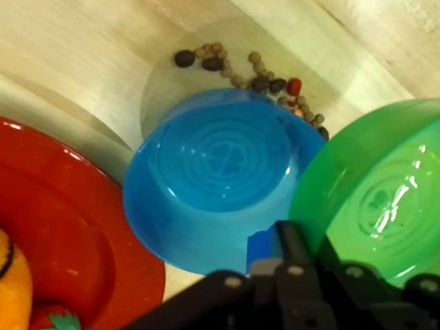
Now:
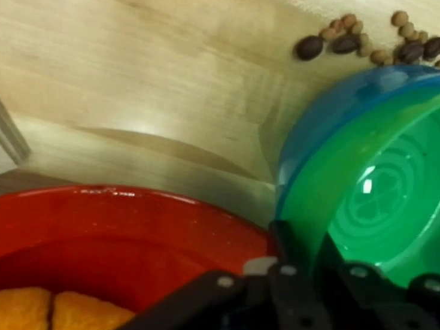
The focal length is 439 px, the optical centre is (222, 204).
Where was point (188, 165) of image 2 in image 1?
[75, 122]
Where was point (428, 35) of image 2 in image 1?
[275, 76]
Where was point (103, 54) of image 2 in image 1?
[23, 16]
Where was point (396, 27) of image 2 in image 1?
[252, 63]
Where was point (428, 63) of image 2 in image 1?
[273, 96]
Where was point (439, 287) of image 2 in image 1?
on the gripper
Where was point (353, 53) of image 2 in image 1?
[217, 72]
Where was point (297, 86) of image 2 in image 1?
[172, 85]
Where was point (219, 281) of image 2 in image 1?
on the gripper
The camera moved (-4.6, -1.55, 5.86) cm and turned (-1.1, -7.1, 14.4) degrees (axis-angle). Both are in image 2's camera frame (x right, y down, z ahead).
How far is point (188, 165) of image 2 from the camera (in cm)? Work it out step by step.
Same point in image 1: (75, 122)
Lens distortion: small
Corrected for the turn = (75, 122) rotated by (1.1, 7.1, -14.4) degrees = (116, 148)
Disparity in x = 116 - 188 = -72 px
Pixels from centre = 116 - 222 = -106 px
Depth = (focal length * move right - pixels from centre * move ahead) / disparity = (439 * (-4.6) - (-106) * 5.86) / (-72) = (-2019.4 - (-621.16)) / (-72) = -1398.24 / (-72) = 19.4 cm
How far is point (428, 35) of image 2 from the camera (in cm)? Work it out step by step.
Same point in image 1: (275, 76)
Lens distortion: small
Corrected for the turn = (275, 76) rotated by (1.1, 7.1, -14.4) degrees = (295, 48)
Disparity in x = 295 - 428 = -133 px
Pixels from centre = 295 - 222 = 73 px
Depth = (focal length * move right - pixels from centre * move ahead) / disparity = (439 * (-4.6) - 73 * 5.86) / (-133) = (-2019.4 - 427.78) / (-133) = -2447.18 / (-133) = 18.4 cm
